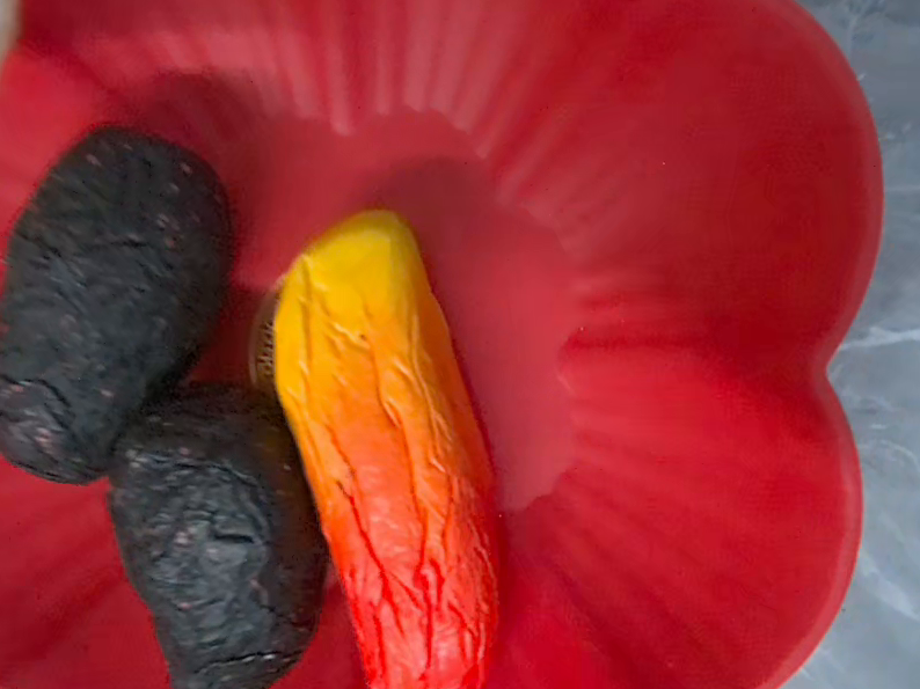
Reading the image from its right edge, does the dark fruit located at <223, 549> come later than the large orange-red oblong fruit located at <369, 381>?
Yes.
If the dark fruit located at <223, 549> were pushed to the left in the image, would it end up nearer the photo's centre?
No.
